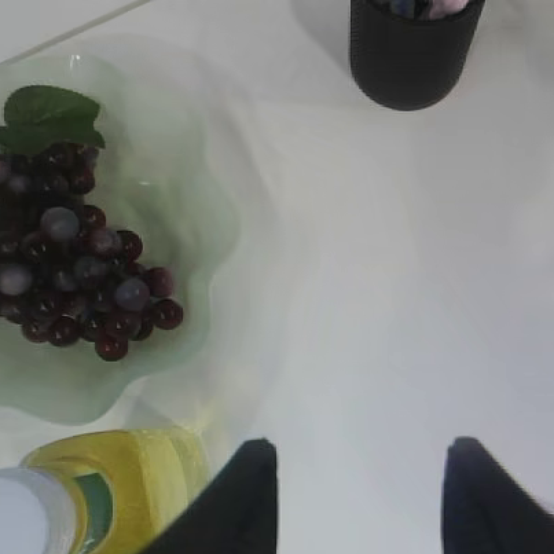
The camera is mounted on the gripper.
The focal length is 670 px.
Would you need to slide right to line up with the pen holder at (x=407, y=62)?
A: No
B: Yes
B
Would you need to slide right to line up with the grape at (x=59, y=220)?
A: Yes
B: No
B
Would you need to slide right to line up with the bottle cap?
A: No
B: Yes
A
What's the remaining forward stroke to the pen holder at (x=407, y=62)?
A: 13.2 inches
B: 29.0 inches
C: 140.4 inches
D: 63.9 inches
A
